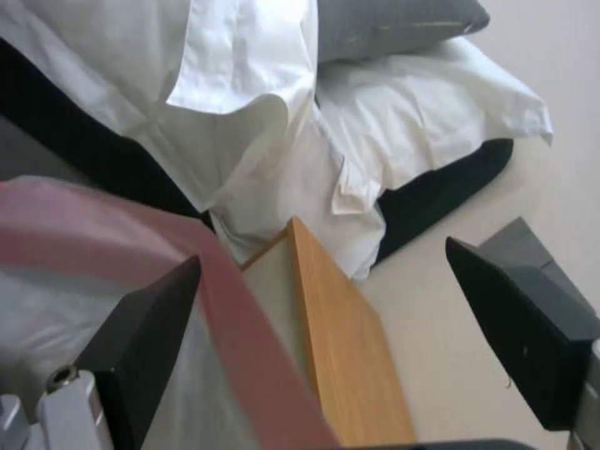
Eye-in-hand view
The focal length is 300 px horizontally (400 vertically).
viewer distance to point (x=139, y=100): 37 centimetres
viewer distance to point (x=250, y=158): 32 centimetres
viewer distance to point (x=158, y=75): 36 centimetres
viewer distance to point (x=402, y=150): 61 centimetres
